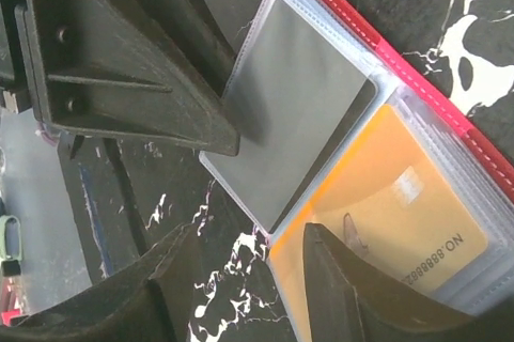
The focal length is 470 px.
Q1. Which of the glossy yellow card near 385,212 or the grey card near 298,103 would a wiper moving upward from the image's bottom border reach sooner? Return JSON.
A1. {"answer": "the glossy yellow card"}

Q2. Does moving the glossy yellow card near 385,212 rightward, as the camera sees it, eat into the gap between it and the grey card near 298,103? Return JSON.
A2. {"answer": "no"}

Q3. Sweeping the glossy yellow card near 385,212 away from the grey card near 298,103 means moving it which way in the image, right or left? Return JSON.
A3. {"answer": "right"}

